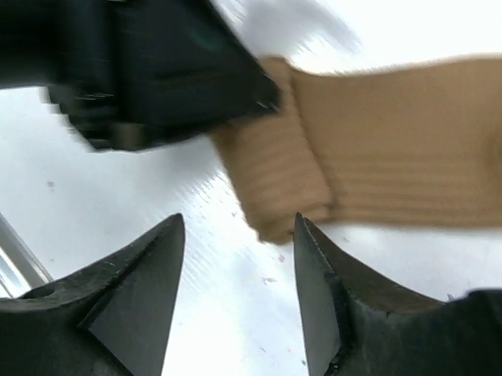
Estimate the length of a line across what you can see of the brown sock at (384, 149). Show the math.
Physical span ≈ 7.9 cm
Endpoints: (384, 72), (385, 223)
Apparent span = √((385 − 384)² + (223 − 72)²) = 151 px
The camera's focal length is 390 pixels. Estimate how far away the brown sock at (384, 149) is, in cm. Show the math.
Depth = focal length × physical span ÷ apparent span = 390 × 7.9 ÷ 151 = 20.4 cm
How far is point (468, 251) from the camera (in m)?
0.19
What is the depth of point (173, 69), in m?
0.15
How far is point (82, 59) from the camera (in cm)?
11.3
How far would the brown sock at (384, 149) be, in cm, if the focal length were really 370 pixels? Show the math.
Depth = focal length × physical span ÷ apparent span = 370 × 7.9 ÷ 151 = 19.4 cm
